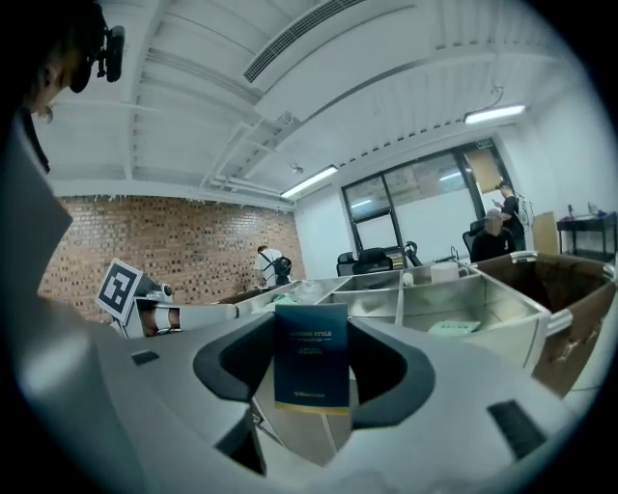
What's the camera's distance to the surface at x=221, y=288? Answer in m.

It's roughly 2.032m from the lens.

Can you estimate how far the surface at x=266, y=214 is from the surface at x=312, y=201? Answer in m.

Just about 1.147m.

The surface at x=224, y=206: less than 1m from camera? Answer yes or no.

No.

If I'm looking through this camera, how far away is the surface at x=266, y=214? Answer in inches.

About 119.7in.

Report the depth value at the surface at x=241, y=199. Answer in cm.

Around 251.6cm.

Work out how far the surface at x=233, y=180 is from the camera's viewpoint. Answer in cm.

207.9cm from the camera.

